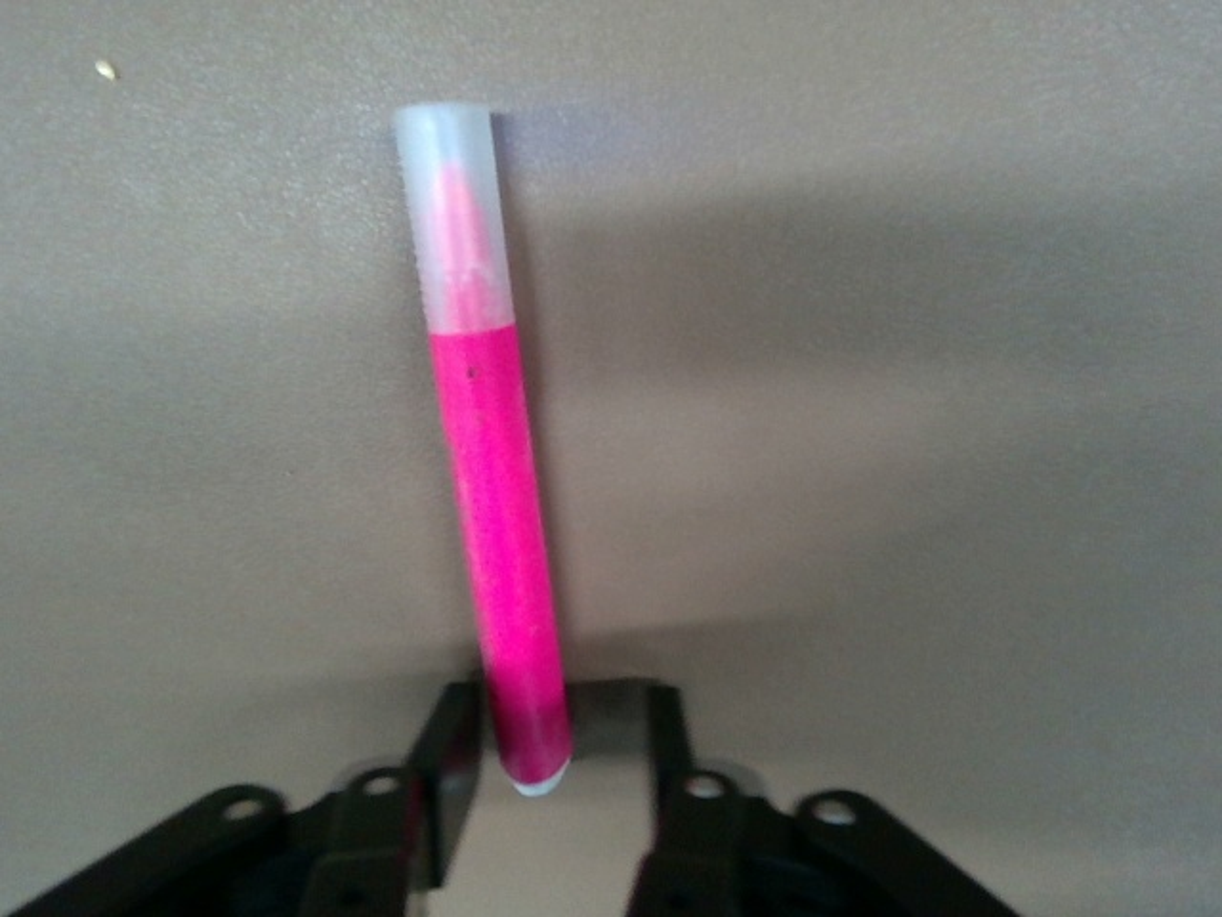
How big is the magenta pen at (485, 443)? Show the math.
Actual size: about 12.8 cm
Edge pixels: (440, 104), (533, 793)
Apparent size = sqrt((533 - 440)^2 + (793 - 104)^2) = 695 px
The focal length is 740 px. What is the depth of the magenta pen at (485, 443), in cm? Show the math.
Depth = focal length * actual size / apparent size = 740 * 12.8 / 695 = 13.6 cm
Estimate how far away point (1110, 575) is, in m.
0.143
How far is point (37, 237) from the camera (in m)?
0.130
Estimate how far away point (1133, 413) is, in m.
0.133
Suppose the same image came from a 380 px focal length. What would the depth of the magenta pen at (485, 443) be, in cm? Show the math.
Depth = focal length * actual size / apparent size = 380 * 12.8 / 695 = 7.0 cm
